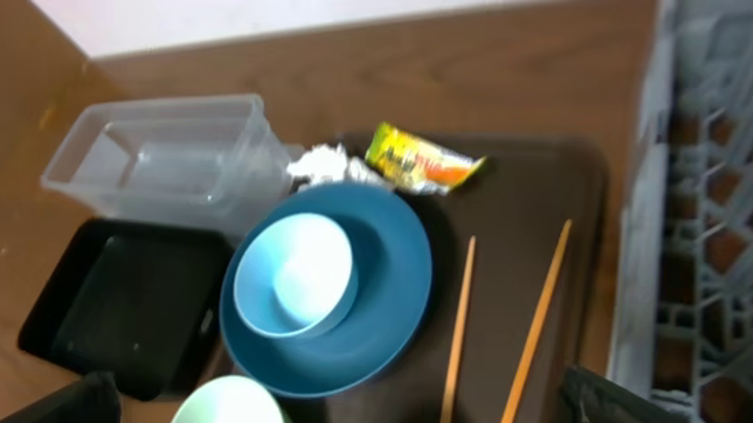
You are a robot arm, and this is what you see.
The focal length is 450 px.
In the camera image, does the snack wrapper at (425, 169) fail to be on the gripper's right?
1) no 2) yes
1
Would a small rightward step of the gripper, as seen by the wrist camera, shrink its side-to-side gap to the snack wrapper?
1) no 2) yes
2
